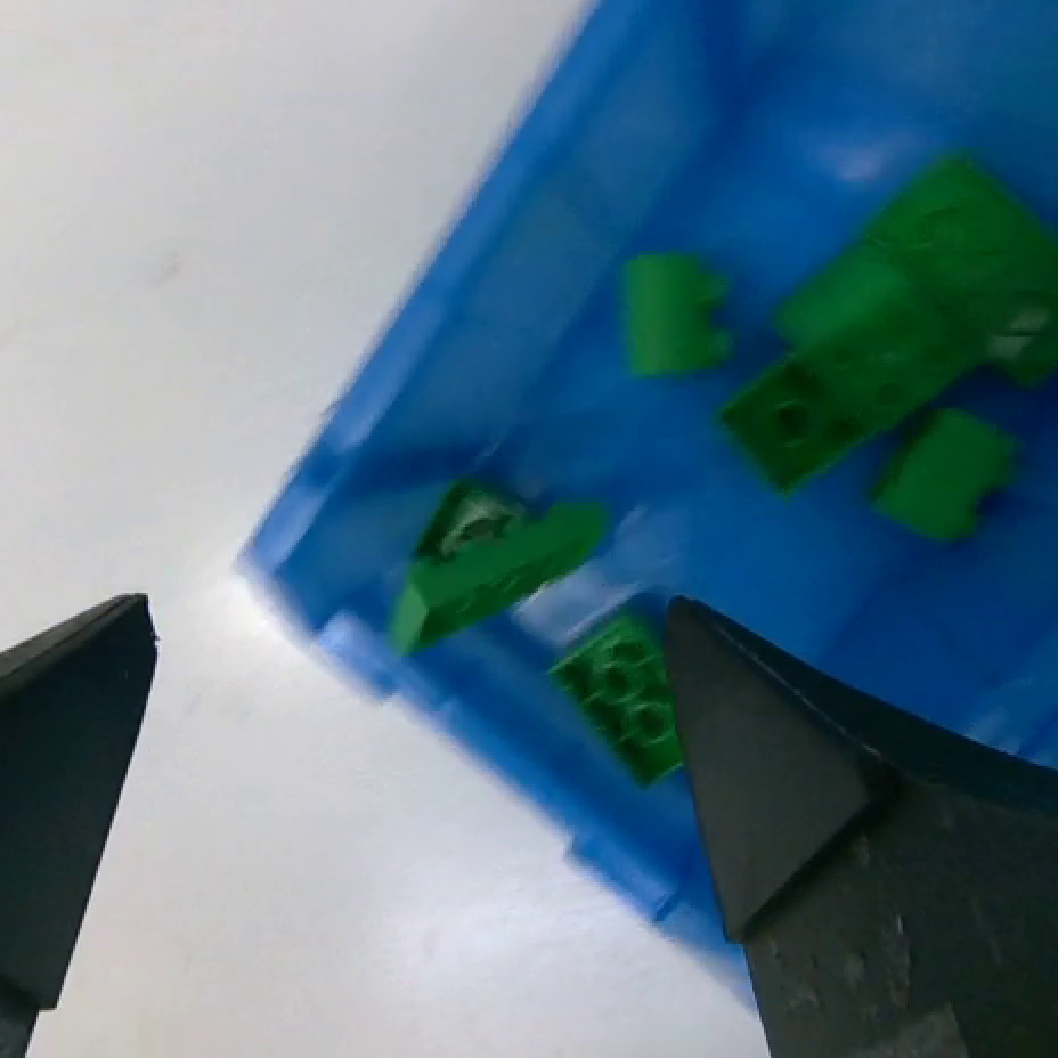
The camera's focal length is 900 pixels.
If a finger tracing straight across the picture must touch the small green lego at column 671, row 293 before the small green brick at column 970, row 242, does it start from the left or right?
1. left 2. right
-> 1
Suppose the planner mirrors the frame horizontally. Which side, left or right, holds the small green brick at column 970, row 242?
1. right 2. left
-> 2
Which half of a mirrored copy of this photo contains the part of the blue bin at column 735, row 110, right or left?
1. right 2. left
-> 2
